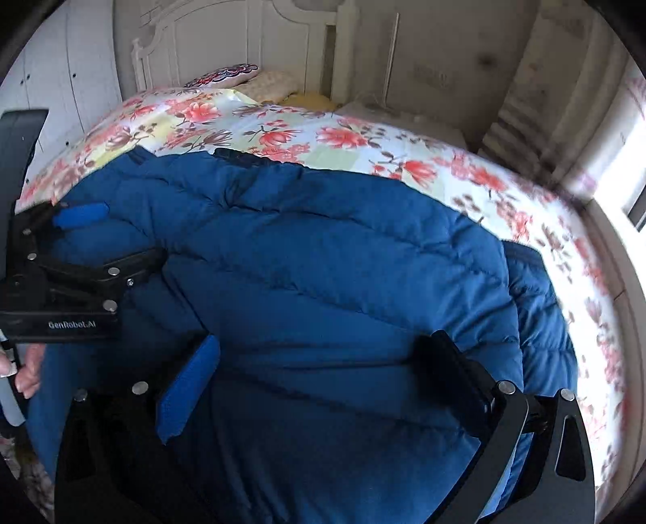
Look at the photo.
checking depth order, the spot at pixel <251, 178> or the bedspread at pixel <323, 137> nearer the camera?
spot at pixel <251, 178>
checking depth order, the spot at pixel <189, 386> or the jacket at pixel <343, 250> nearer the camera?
spot at pixel <189, 386>
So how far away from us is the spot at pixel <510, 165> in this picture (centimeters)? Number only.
61.7
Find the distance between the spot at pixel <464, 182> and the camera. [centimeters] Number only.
29.8
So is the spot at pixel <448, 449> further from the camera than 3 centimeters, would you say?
yes
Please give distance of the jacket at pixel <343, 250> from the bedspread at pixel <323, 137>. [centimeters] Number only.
28.0
